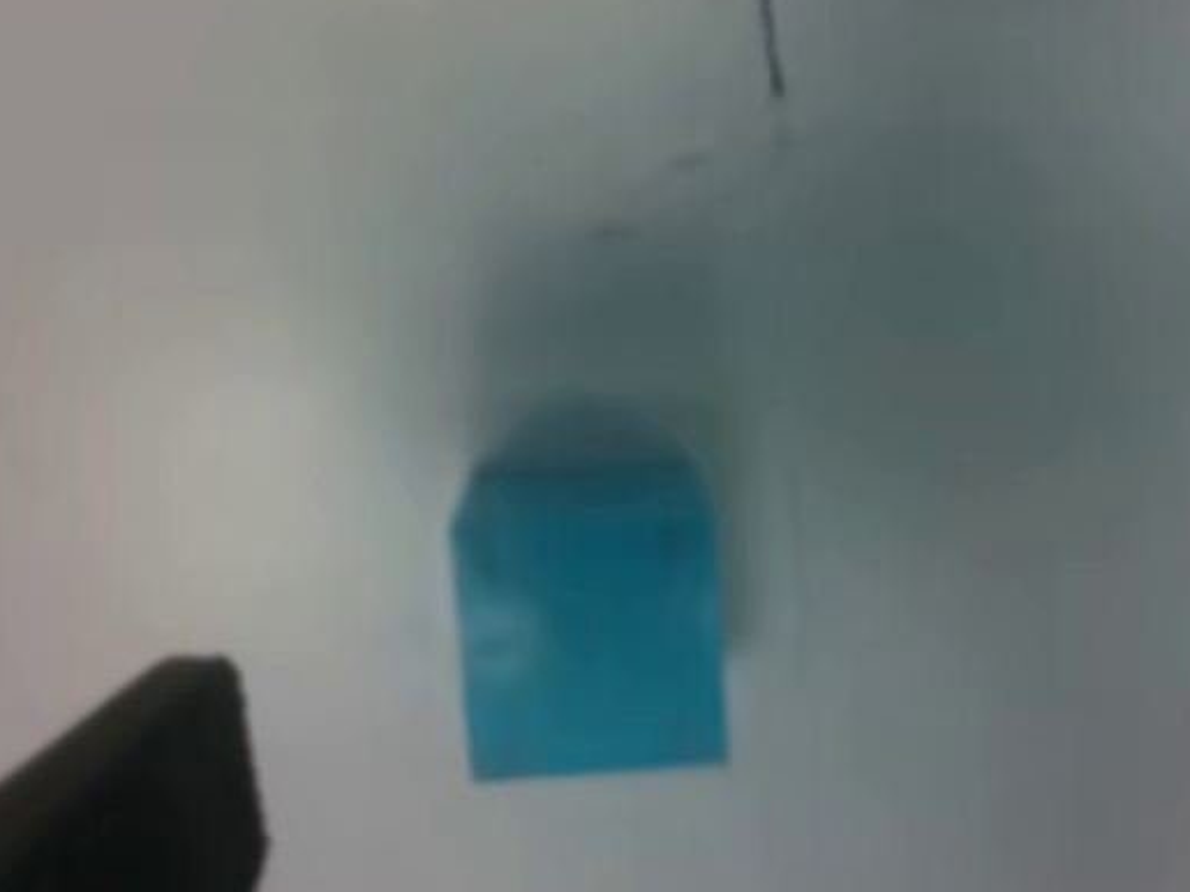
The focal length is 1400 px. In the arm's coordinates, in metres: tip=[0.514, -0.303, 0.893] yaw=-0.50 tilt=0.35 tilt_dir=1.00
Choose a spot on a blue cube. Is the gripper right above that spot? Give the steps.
Blue cube: pixel (592, 611)
Spot straight below the gripper: (680, 527)
Error right in the image ≈ -0.013 m
Error up in the image ≈ -0.013 m
Image right, in the arm's axes = (cos(yaw), sin(yaw)) = (cos(-0.50), sin(-0.50)) = (0.878, -0.479)
Image up, in the arm's axes = (-sin(yaw), cos(yaw)) = (0.479, 0.878)
Move = error right · image right + error up · image up = -0.013 · (0.878, -0.479) + (-0.013) · (0.479, 0.878) = (-0.018, -0.005) m
Target = tip + move = (0.514, -0.303) + (-0.018, -0.005) = (0.496, -0.308) m
Length of the move = √((-0.018)² + (-0.005)²) = 0.019 m
Lined up (within 0.02 m)? 0.019 < 0.02, so yes
